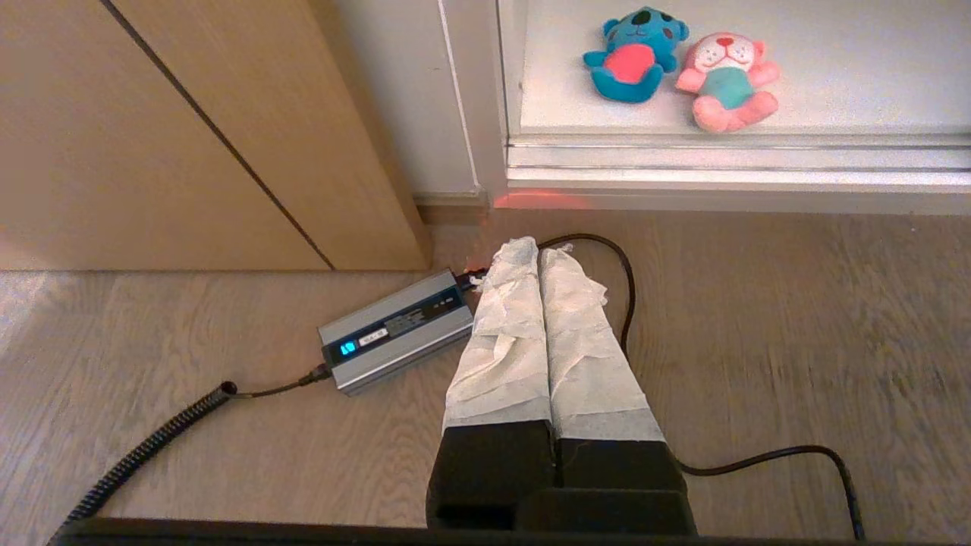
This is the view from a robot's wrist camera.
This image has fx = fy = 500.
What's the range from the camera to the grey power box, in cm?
72.3 centimetres
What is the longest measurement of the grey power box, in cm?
21.6 centimetres
